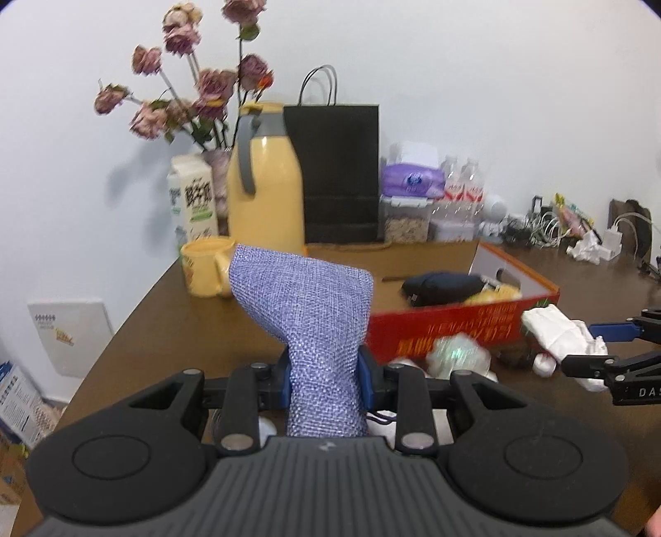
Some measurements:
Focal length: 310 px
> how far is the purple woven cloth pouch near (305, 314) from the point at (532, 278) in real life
39.1 centimeters
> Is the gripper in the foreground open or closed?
Closed around the woven fabric
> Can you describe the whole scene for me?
A black gripper holds a piece of blue-purple woven fabric in front of a cluttered brown table. On the table are a yellow jug, a yellow mug, a carton, a vase of dusty pink flowers, a black paper bag and an open red box with items in it. Another gripper on the right holds something white and crumpled, and the wall behind is white.
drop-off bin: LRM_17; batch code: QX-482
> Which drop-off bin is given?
The drop-off bin is LRM_17.
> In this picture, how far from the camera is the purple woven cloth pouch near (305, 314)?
13.8 centimeters
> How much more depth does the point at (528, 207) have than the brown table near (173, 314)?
38.2 centimeters
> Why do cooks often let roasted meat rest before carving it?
Resting helps the meat keep more of its juices when it is cut.
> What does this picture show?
It shows a robot gripper holding a woven cloth item over a brown table crowded with household things.
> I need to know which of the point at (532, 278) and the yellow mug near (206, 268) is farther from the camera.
The yellow mug near (206, 268)
